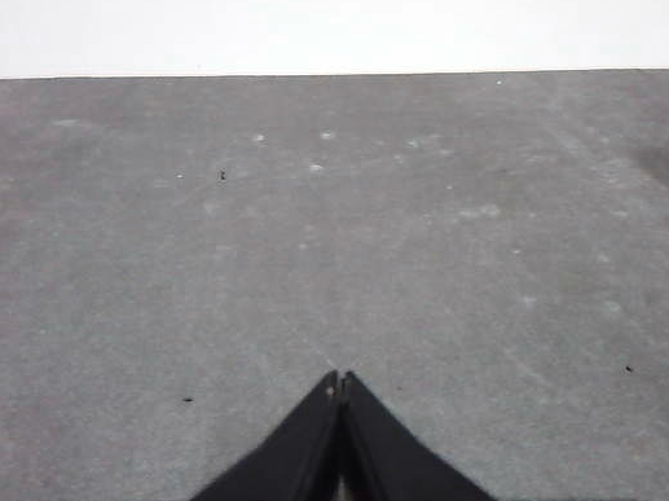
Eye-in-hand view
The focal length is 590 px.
Compute the depth of the spot at pixel [168, 69] in camera coordinates. In metres, please.
About 0.694 m
Identify the one closer to the camera: the spot at pixel [47, 267] or the spot at pixel [243, 488].
The spot at pixel [243, 488]
Range to the spot at pixel [135, 290] (metres)?
About 0.345 m
